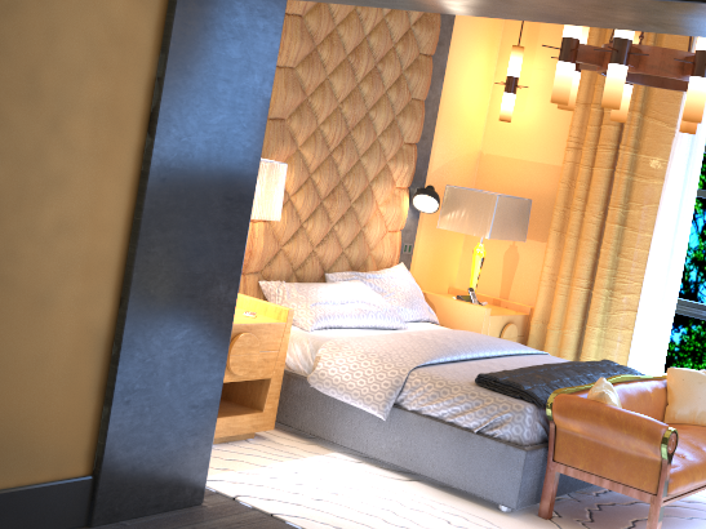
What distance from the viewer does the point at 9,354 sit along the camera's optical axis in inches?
156

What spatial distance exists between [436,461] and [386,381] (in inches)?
18.7

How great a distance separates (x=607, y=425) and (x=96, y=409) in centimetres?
226

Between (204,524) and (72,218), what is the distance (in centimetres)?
137

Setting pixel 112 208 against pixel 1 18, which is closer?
pixel 1 18

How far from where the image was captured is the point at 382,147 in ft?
23.8

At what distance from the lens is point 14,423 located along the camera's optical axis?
13.2 ft

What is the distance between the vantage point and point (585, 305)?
7.58m

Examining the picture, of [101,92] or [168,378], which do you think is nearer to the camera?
[101,92]

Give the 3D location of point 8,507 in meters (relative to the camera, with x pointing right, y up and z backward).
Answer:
(-1.19, -0.84, -4.06)

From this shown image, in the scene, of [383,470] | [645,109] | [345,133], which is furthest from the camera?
[645,109]

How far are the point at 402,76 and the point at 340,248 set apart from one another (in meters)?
1.18

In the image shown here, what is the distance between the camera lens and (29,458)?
412cm

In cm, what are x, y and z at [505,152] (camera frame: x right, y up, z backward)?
(110, 80, -818)

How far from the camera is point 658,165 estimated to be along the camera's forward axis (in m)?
7.31

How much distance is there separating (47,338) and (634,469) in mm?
2633

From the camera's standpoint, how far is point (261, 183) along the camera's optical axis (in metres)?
5.69

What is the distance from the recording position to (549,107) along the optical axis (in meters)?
7.98

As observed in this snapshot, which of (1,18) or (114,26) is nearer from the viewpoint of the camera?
(1,18)

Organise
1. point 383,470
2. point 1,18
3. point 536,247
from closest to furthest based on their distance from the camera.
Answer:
point 1,18 → point 383,470 → point 536,247

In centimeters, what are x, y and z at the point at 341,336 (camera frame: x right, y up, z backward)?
(-6, -40, -635)

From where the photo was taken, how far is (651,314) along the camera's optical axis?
7329 millimetres

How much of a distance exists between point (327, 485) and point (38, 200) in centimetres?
210
